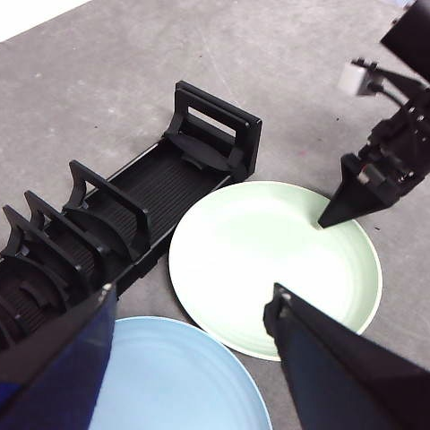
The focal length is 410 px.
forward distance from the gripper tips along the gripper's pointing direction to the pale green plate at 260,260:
0.261 meters
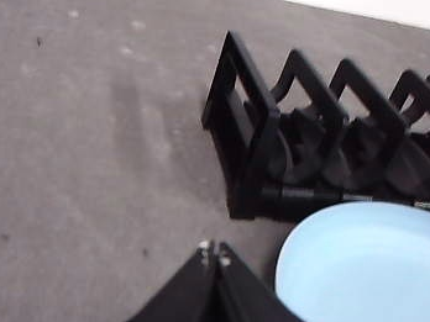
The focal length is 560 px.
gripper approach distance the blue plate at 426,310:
0.163 meters
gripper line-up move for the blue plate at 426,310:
Right: 0.125 meters and down: 0.134 meters
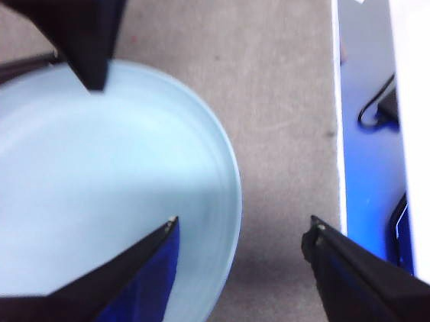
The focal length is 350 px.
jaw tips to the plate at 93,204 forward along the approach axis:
0.076 meters
